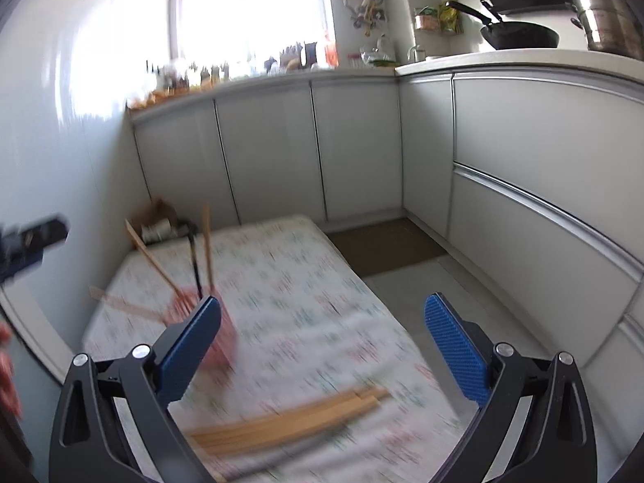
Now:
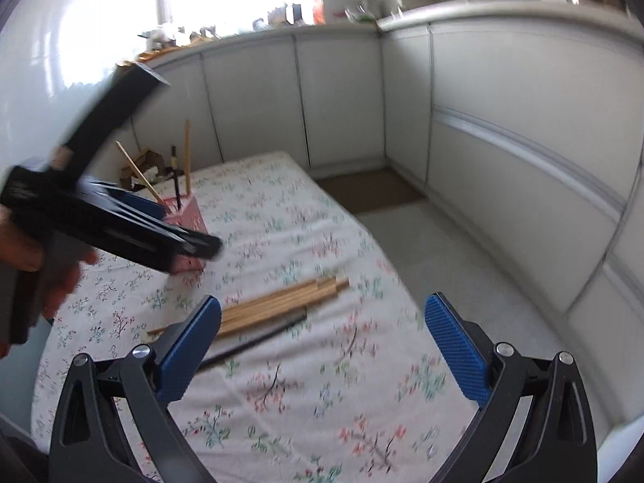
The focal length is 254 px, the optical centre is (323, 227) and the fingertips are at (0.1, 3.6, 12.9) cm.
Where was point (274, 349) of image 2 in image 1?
[319, 460]
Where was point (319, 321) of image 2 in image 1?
[363, 433]
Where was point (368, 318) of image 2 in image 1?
[411, 430]
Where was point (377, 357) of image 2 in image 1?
[420, 465]
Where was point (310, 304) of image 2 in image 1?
[352, 415]
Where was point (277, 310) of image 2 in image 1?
[318, 421]
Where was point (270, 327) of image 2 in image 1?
[312, 437]
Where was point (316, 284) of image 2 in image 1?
[358, 398]
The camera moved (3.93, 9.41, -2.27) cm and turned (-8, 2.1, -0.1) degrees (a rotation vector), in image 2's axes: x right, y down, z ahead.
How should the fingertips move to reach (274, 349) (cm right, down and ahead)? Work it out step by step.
Match in image 1: (319, 460)
Lens distortion: too large to triangulate
Estimated depth ~ 23.8 cm
Right of the camera ~ -5.1 cm
Down from the camera ~ 12.6 cm
From the fingertips = (right, down, depth) - fingertips = (-5.1, 12.6, 23.8) - (0.1, 3.6, 12.9) = (-5.2, 9.0, 10.9) cm
Is that point where the fingertips would close? no
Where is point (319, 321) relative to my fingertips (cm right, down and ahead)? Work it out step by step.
Match in image 1: (363, 433)
Lens distortion: too large to triangulate
Estimated depth ~ 26.3 cm
Right of the camera ~ -0.4 cm
Down from the camera ~ 10.3 cm
From the fingertips = (right, down, depth) - fingertips = (-0.4, 10.3, 26.3) - (0.1, 3.6, 12.9) = (-0.5, 6.7, 13.4) cm
Is that point where the fingertips would close? no
